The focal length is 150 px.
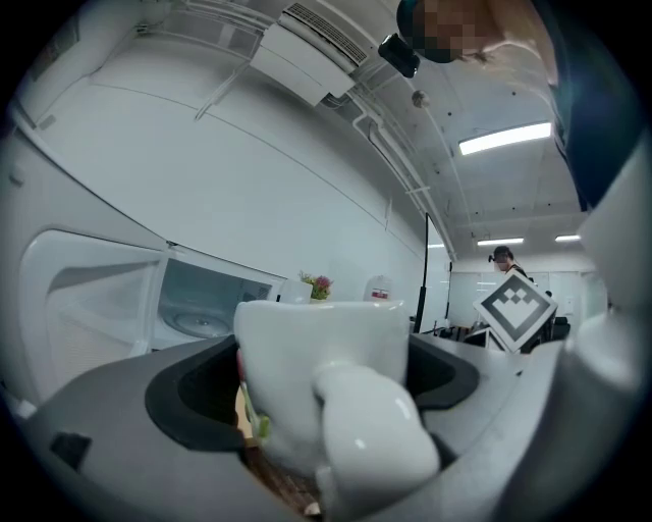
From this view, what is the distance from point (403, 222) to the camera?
281.2 centimetres

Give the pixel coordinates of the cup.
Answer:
(326, 382)

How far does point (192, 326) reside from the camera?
1.085 ft

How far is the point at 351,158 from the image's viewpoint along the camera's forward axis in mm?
1952

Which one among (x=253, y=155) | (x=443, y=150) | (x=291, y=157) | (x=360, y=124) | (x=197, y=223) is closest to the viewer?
(x=197, y=223)

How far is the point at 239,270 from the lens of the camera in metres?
0.370

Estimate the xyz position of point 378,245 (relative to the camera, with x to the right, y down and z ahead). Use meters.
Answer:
(0.778, -0.235, 2.192)

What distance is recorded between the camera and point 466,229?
3.816 meters

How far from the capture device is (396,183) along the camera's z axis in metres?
2.770

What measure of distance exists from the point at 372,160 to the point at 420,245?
2270 millimetres

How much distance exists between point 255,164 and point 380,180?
2047 mm

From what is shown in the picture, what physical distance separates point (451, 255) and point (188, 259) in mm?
5422

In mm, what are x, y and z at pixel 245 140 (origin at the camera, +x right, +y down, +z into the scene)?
(-722, -1084, 1073)

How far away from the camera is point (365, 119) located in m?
1.643

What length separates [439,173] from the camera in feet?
8.445

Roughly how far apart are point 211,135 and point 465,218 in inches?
225.13

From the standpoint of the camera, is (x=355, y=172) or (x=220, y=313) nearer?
(x=220, y=313)

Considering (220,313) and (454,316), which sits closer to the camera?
(220,313)
